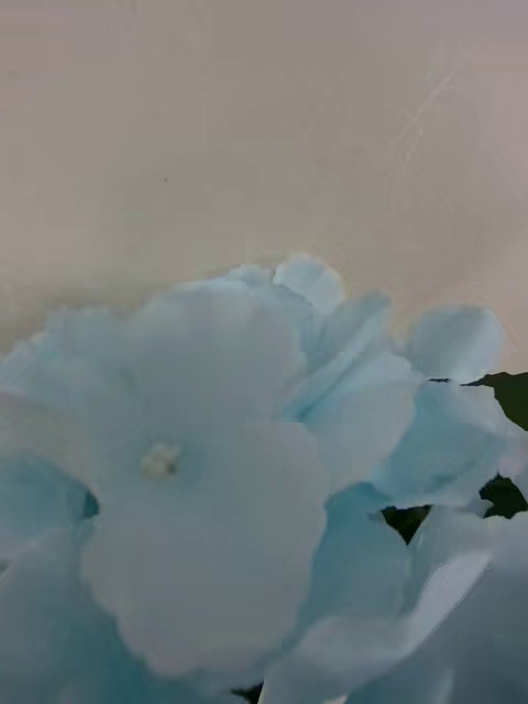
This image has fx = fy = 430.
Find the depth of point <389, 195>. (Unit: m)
0.134 m

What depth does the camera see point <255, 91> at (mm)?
110 mm

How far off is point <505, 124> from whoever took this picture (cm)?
14.0 cm

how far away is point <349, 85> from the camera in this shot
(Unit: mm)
118 mm

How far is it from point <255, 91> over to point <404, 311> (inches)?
3.4 in

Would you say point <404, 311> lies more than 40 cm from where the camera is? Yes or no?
No

